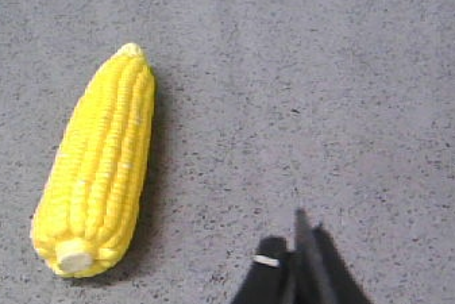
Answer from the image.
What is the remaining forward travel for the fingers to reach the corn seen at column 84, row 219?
18.2 cm more.
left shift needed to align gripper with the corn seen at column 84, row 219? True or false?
true
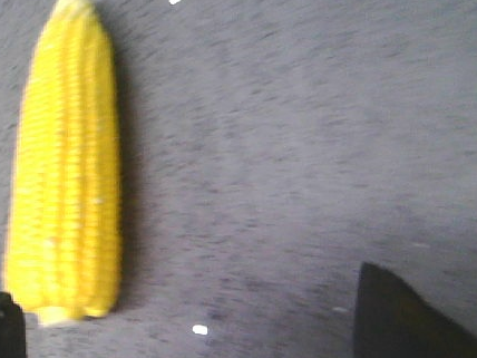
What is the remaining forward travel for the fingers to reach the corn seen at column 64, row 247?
10.9 cm more.
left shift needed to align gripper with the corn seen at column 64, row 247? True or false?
true
